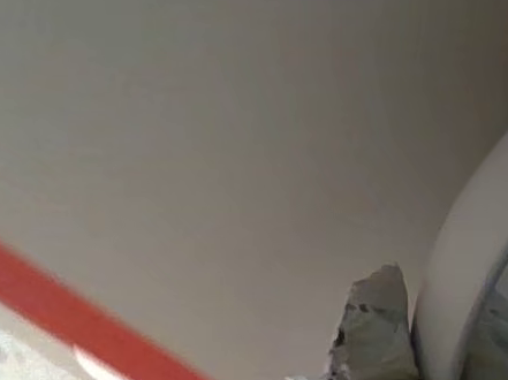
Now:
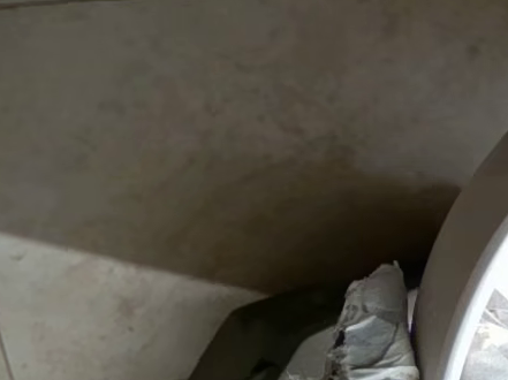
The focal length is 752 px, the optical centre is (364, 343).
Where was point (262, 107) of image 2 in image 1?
out of view
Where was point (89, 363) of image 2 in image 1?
out of view
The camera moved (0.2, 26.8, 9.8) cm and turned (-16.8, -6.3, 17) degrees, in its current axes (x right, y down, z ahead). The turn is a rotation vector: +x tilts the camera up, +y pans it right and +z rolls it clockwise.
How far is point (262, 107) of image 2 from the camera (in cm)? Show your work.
In image 1: out of view, so can't triangulate
Depth by eye: about 63.1 cm
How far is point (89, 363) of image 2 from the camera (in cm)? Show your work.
In image 1: out of view, so can't triangulate
Depth by eye: about 67.9 cm
